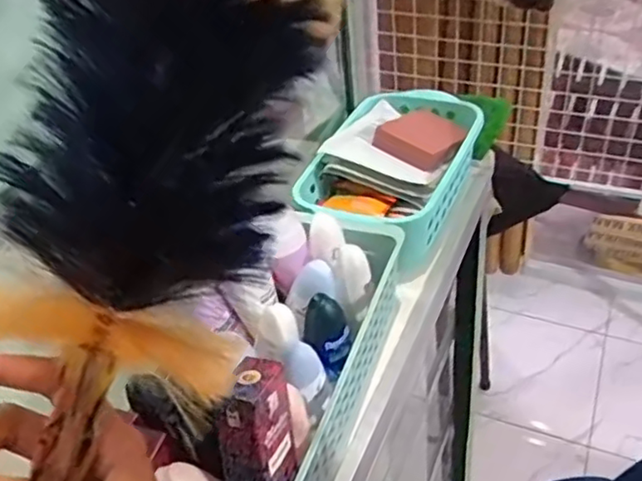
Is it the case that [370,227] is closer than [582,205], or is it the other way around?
[370,227]

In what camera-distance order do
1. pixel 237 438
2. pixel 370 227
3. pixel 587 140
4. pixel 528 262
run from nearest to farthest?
pixel 237 438, pixel 370 227, pixel 587 140, pixel 528 262

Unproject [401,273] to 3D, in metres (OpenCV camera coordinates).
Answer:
(0.078, 0.032, 0.618)

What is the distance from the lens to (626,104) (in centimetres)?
144.1

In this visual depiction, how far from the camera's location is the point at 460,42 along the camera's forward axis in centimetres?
140.6

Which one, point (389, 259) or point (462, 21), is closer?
point (389, 259)

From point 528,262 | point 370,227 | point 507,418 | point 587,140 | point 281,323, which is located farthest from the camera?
point 528,262

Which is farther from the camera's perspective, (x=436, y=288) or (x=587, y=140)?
(x=587, y=140)

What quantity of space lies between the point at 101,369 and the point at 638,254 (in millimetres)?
1991

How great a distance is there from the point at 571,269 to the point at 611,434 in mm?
558

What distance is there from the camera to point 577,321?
1.860m

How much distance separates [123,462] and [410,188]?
411mm

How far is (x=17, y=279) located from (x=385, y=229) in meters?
0.355

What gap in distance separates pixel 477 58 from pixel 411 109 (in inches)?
29.72

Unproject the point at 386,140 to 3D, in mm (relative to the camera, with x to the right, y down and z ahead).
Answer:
(68, -103, 658)

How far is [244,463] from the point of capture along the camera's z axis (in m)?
0.363

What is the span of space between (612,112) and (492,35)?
344 mm

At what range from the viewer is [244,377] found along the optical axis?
1.192 feet

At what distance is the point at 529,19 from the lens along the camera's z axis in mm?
1317

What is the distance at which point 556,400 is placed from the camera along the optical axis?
168.4 cm

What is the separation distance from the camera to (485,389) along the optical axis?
1731mm

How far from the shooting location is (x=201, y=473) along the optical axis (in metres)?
0.382

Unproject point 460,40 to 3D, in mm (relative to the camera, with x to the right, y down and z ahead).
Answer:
(310, -445, 1408)
